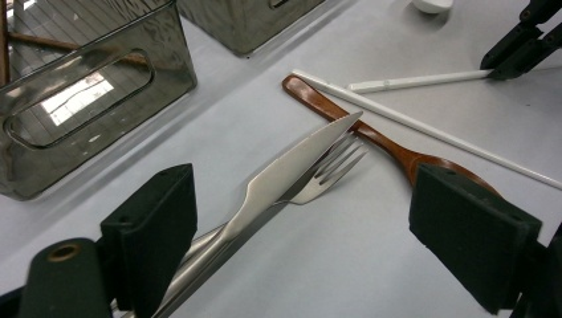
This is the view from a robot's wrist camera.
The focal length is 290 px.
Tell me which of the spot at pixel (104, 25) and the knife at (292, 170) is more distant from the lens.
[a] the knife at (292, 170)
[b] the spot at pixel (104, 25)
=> [b] the spot at pixel (104, 25)
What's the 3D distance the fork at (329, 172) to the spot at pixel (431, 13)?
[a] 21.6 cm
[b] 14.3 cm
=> [a] 21.6 cm
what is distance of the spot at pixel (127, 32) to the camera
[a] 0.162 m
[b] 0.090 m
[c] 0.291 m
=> [a] 0.162 m
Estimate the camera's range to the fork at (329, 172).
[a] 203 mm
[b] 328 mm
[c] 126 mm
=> [a] 203 mm
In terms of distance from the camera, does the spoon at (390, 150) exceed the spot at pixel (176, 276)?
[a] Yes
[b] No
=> [a] Yes
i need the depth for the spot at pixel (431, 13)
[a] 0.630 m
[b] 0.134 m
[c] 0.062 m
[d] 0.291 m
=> [d] 0.291 m
